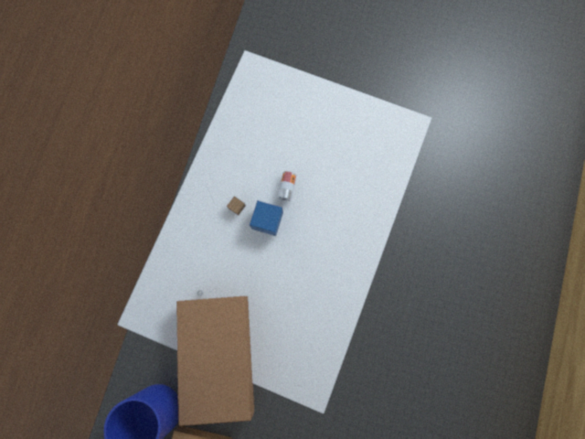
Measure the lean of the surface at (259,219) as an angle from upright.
Approximately 90°.

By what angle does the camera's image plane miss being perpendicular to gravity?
Approximately 11°.

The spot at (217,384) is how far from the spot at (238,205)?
Approximately 12 inches.

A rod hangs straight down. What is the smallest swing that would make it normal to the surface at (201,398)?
Approximately 0°.

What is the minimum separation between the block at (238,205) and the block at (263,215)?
Approximately 1 inch.

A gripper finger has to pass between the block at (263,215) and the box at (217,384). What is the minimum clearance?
Approximately 5 inches.

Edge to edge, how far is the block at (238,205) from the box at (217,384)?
Approximately 6 inches.

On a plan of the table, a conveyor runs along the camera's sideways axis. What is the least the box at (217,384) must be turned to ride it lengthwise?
Approximately 86°.

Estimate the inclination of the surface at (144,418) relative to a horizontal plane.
Approximately 0°.

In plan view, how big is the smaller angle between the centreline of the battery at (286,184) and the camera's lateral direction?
Approximately 79°.

